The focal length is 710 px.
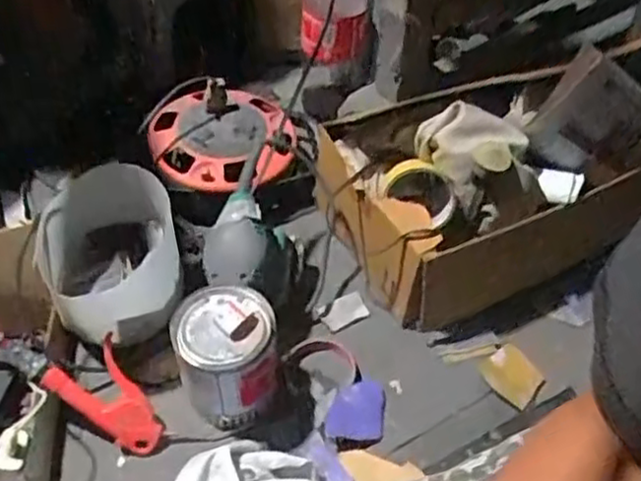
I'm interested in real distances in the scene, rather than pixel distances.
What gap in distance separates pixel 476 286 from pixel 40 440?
0.511 meters

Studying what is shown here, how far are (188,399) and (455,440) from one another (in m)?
0.304

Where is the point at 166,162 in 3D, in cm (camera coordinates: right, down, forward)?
(-20.2, -10.3, 93.9)

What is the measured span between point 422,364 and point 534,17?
2.110 feet

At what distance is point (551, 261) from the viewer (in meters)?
0.908

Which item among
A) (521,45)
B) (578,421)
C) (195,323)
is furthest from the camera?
(521,45)

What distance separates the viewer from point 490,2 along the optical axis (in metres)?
1.081

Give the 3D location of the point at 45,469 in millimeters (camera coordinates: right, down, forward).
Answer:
(-273, 227, 712)

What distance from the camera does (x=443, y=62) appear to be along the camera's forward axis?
1.107m

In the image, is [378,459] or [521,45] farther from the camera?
[521,45]

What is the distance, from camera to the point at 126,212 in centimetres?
85.6

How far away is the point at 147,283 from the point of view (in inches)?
30.02

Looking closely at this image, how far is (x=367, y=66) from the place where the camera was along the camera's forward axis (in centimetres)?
116.6

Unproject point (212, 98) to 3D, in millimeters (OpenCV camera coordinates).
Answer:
(-148, -194, 973)

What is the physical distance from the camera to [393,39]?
95.6cm

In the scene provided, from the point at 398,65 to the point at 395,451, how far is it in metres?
0.508

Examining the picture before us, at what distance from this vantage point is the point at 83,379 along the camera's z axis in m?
0.805

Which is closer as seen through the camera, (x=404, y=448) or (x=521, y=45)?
(x=404, y=448)

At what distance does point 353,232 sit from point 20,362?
1.457ft

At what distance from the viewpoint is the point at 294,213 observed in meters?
1.008

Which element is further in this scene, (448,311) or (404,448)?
(448,311)

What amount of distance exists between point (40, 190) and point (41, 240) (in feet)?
0.842

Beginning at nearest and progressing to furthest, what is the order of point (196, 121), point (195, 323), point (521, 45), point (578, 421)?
point (578, 421) → point (195, 323) → point (196, 121) → point (521, 45)
